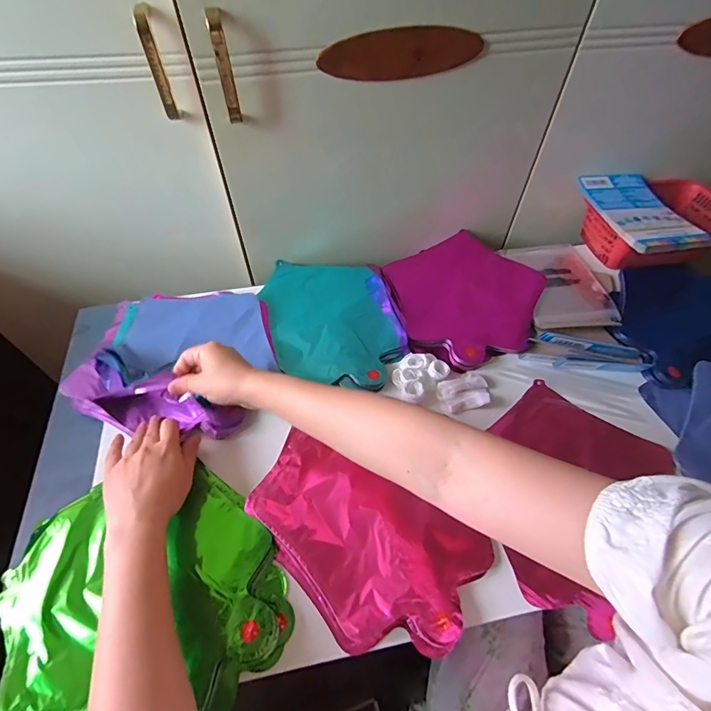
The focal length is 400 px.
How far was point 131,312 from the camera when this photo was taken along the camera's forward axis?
0.592 meters

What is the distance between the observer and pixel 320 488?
0.435 metres

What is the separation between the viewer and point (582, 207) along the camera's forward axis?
0.692 m

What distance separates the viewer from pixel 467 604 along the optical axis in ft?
1.279

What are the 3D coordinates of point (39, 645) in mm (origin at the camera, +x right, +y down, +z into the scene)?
(-281, 258, 358)

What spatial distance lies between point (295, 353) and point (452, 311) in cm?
23.6

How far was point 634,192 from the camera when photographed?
0.683 metres

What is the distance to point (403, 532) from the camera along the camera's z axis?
40.8 centimetres

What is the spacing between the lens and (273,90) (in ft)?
1.518

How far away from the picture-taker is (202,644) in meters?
0.360

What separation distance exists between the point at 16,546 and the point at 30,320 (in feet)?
1.425

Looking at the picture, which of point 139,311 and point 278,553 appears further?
point 139,311

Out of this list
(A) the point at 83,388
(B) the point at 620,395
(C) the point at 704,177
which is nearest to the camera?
(A) the point at 83,388

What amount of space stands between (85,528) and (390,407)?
344 millimetres

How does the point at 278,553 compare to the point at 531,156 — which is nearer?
the point at 278,553

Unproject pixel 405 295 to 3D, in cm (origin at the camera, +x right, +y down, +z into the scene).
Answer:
(7.7, -9.2, 61.9)

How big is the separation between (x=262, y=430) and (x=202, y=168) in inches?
17.16

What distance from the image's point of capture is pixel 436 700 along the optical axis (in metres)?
0.474

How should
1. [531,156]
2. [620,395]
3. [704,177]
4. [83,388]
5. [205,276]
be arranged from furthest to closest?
[704,177] → [205,276] → [531,156] → [620,395] → [83,388]

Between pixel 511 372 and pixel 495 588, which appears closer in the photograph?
pixel 495 588

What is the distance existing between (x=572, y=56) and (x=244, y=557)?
708 millimetres

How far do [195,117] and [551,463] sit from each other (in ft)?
1.755

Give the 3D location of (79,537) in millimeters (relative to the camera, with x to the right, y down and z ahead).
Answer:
(-283, 186, 413)
